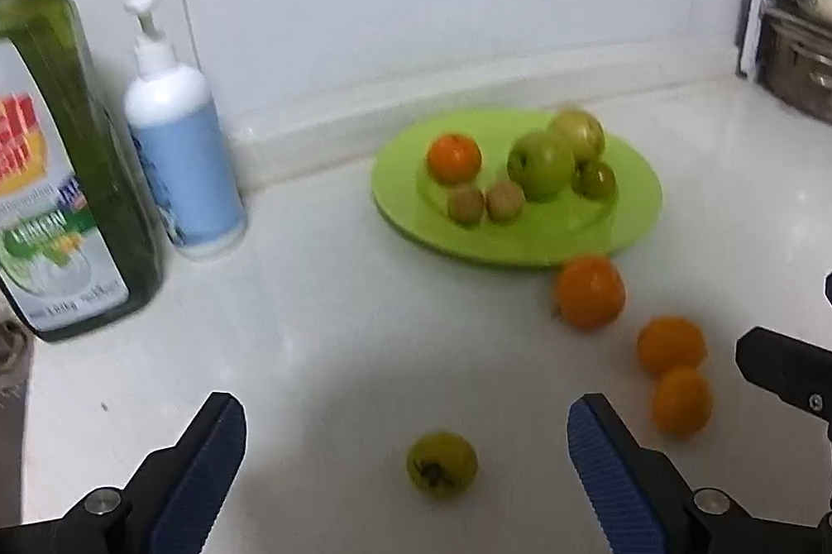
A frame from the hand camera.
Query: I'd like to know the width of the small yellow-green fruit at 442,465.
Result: about 29mm
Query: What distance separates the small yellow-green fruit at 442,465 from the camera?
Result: about 194mm
